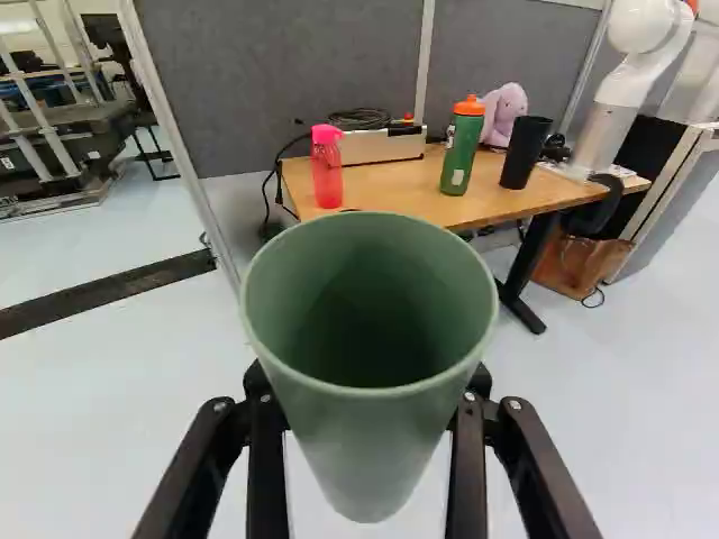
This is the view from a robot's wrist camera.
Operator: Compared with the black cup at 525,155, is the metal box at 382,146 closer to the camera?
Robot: no
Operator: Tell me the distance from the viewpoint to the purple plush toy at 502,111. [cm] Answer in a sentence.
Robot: The depth of the purple plush toy at 502,111 is 94.3 cm.
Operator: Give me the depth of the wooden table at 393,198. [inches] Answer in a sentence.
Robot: The depth of the wooden table at 393,198 is 27.5 in.
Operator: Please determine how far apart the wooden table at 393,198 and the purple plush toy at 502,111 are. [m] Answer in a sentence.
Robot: The wooden table at 393,198 and the purple plush toy at 502,111 are 0.614 m apart.
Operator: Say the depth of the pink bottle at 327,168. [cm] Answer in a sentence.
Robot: From where the picture was taken, the pink bottle at 327,168 is about 60.1 cm away.
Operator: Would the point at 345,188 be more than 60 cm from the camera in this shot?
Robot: yes
